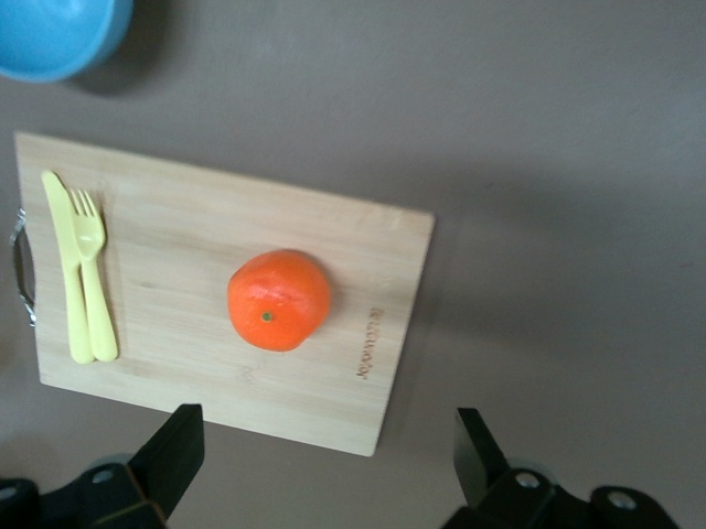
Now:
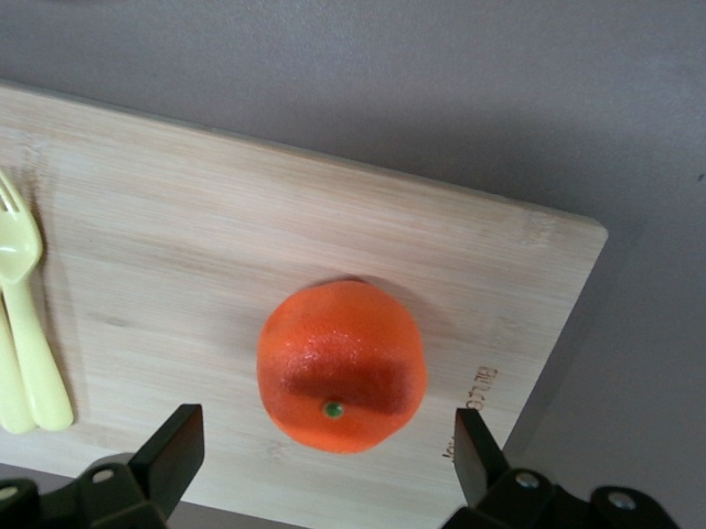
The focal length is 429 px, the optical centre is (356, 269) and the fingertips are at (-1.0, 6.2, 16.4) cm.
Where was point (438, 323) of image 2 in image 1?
[341, 279]
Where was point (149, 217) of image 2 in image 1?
[167, 218]
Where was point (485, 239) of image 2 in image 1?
[362, 225]
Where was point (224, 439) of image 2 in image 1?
[214, 366]
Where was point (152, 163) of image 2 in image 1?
[169, 186]
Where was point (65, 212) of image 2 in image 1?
[119, 216]
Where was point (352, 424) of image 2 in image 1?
[278, 327]
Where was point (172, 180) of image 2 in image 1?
[181, 196]
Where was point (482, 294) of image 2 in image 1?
[365, 259]
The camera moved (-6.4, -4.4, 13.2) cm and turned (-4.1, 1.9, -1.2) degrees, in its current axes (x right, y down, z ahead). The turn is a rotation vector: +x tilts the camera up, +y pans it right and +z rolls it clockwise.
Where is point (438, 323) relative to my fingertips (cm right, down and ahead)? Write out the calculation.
Match in image 1: (341, 279)
Lens distortion: small
Without the rotation = (341, 279) rotated by (4.1, -1.9, 1.2) degrees = (327, 248)
Parallax in x = 327 - 438 = -111 px
Pixels from centre = 327 - 356 = -29 px
Depth = (focal length * move right - pixels from centre * move ahead) / parallax = (429 * (-6.4) - (-29) * 13.2) / (-111) = (-2745.6 - (-382.8)) / (-111) = -2362.8 / (-111) = 21.3 cm
Right of the camera = (x - centre x) * depth / focal length = (438 - 356) * 21.3 / 429 = 4.1 cm
Down from the camera = (y - centre y) * depth / focal length = (323 - 269) * 21.3 / 429 = 2.7 cm
From the fingertips = (right, down, depth) - fingertips = (4.1, 2.7, 21.3) - (-1.0, 6.2, 16.4) = (5.1, -3.5, 4.9) cm
Would closing now pinch that exact spot? no
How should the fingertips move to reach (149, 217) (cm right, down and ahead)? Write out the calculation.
Match in image 1: (167, 218)
Lens distortion: small
Without the rotation = (167, 218) rotated by (4.1, -1.9, 1.2) degrees = (149, 181)
Parallax in y = 181 - 217 = -36 px
Pixels from centre = 181 - 269 = -88 px
Depth = (focal length * move down - pixels from centre * move ahead) / parallax = (429 * (-4.4) - (-88) * 13.2) / (-36) = (-1887.6 - (-1161.6)) / (-36) = -726 / (-36) = 20.2 cm
Right of the camera = (x - centre x) * depth / focal length = (149 - 356) * 20.2 / 429 = -9.7 cm
Down from the camera = (y - centre y) * depth / focal length = (217 - 269) * 20.2 / 429 = -2.4 cm
From the fingertips = (right, down, depth) - fingertips = (-9.7, -2.4, 20.2) - (-1.0, 6.2, 16.4) = (-8.7, -8.6, 3.8) cm
Would closing now pinch that exact spot? no
